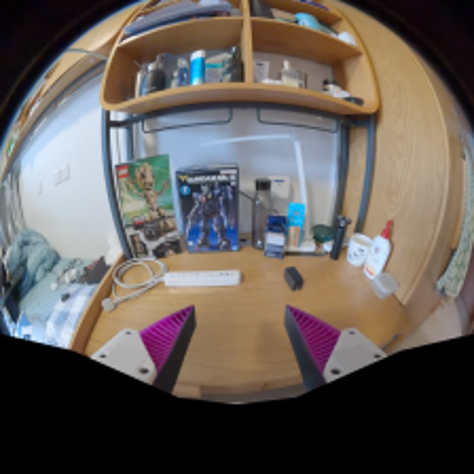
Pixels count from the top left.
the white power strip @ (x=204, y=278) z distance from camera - 0.514 m.
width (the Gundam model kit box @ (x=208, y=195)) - 0.173 m.
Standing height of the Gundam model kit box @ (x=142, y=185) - 0.344 m.
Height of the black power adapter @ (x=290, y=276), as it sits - 0.040 m.
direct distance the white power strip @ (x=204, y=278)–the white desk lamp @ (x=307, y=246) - 0.393 m.
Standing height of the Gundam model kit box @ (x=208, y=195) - 0.301 m.
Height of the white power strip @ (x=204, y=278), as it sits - 0.028 m.
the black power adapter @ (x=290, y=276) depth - 0.495 m.
